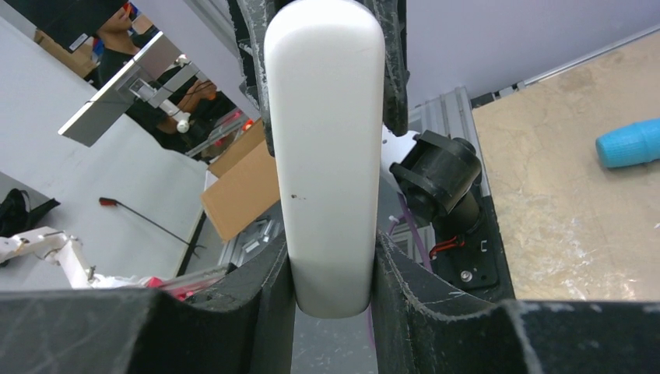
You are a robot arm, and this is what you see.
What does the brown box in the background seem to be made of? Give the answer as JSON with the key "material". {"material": "cardboard"}
Please determine whether the spot at (327, 140) is closer to the camera than the point at (503, 134). yep
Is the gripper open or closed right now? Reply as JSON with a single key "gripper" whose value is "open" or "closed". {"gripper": "closed"}
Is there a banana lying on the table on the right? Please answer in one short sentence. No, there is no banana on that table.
